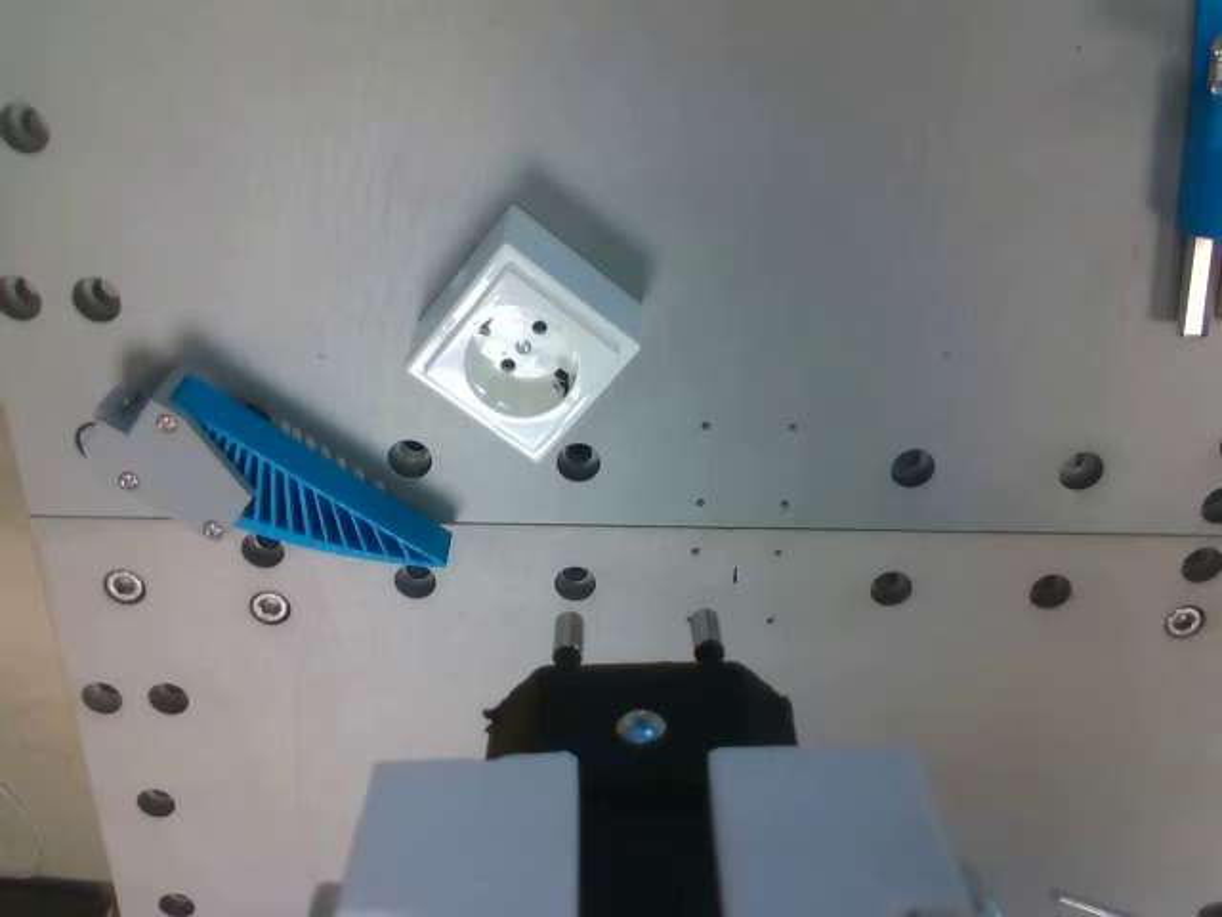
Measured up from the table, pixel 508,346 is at 3.5 centimetres.
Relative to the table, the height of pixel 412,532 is 2.4 centimetres.
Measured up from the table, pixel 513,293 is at 4.9 centimetres.
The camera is 42.5 centimetres above the table.
